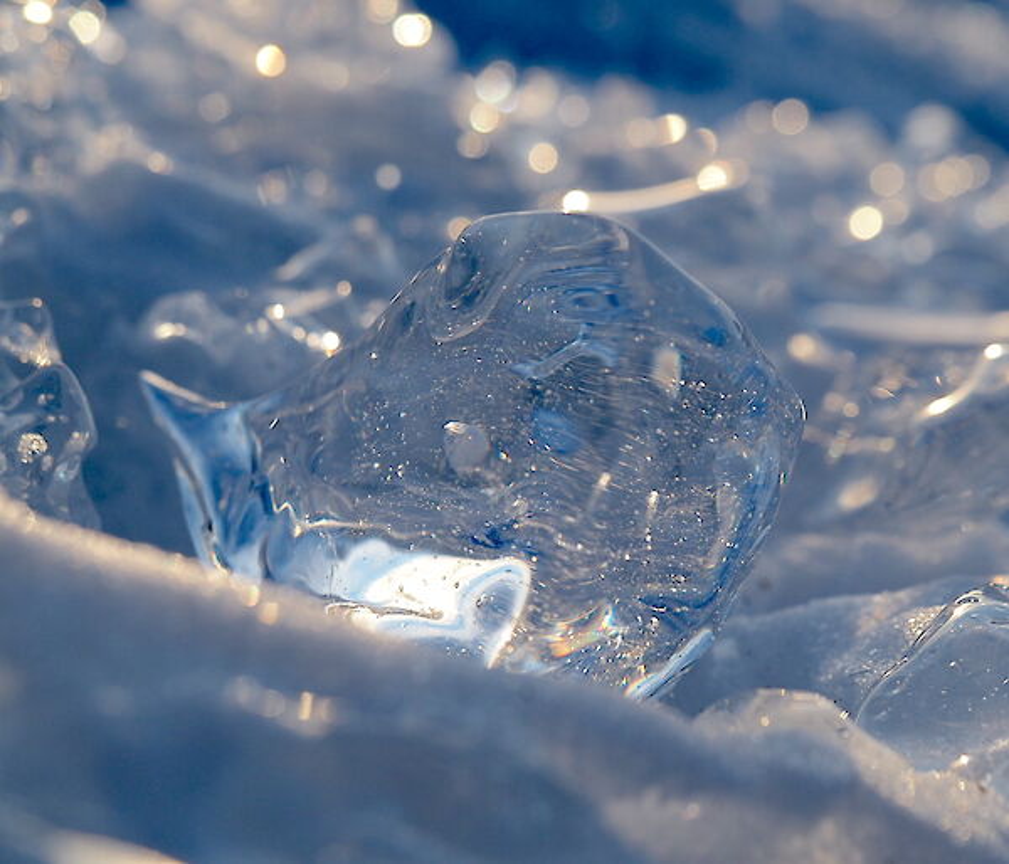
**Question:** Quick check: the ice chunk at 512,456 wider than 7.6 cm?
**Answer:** yep

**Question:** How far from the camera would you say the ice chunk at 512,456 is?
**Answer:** 26 cm

